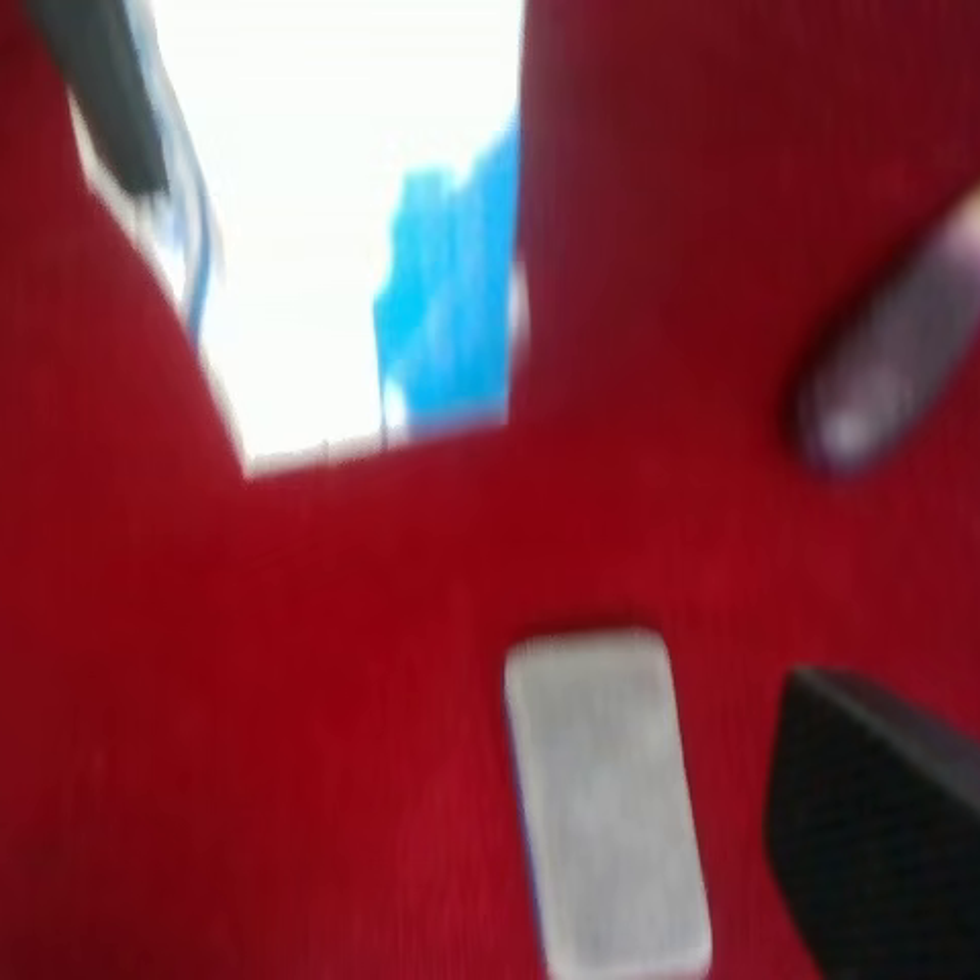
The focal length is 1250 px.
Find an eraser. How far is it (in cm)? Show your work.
Pixel: (605, 789)
Edge pixels: (523, 823), (688, 798)
Apparent span = √((688 - 523)² + (823 - 798)²) = 167 px
Actual span ≈ 5.5 cm
Distance from the camera = focal length · actual span / apparent span = 1250 · 5.5 / 167 = 41.2 cm
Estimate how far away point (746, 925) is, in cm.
43.2
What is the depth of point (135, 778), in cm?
42.3
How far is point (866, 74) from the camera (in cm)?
50.5
